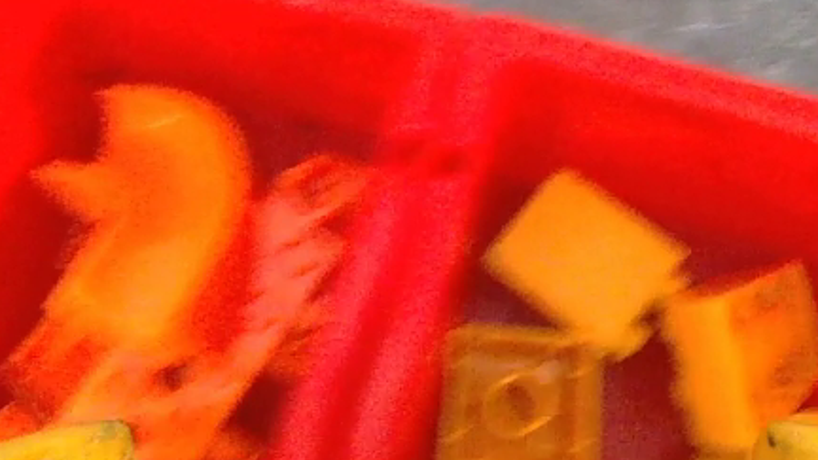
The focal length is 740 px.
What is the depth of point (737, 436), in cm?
16.7
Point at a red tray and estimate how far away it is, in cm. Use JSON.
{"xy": [19, 10], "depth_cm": 17.9}
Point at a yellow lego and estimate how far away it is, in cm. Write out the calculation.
Pixel: (578, 252)
Edges: (517, 215), (651, 305)
Span in pixels = sqrt((651 - 517)**2 + (305 - 215)**2) = 161 px
Real span ~ 3.9 cm
Distance from the camera = focal length * real span / span in pixels = 740 * 3.9 / 161 = 17.9 cm
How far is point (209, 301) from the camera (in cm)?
16.7
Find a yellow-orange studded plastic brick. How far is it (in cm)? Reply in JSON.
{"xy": [523, 385], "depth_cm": 17.0}
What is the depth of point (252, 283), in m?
0.184
